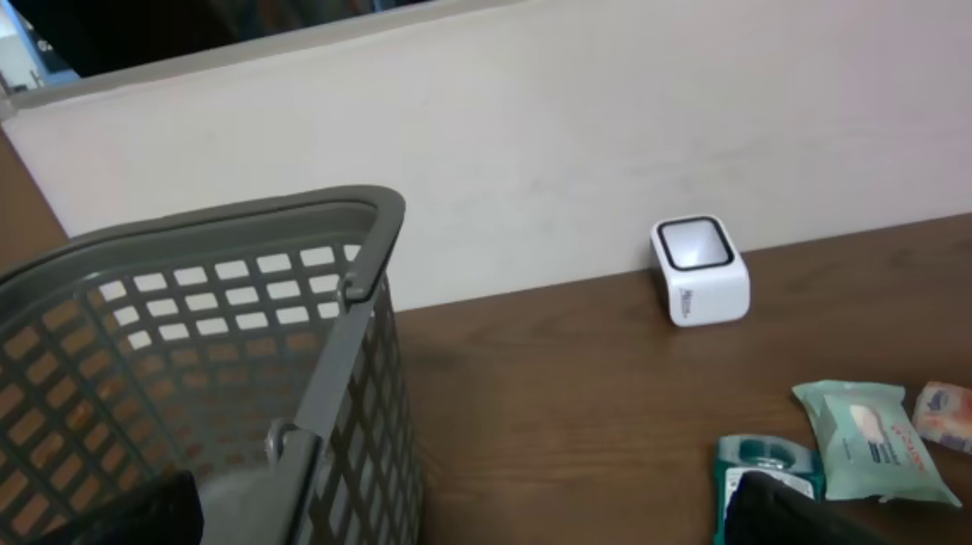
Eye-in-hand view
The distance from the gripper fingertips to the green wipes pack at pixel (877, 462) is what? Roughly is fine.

~45 cm

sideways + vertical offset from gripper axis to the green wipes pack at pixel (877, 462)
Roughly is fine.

31 cm to the right; 21 cm down

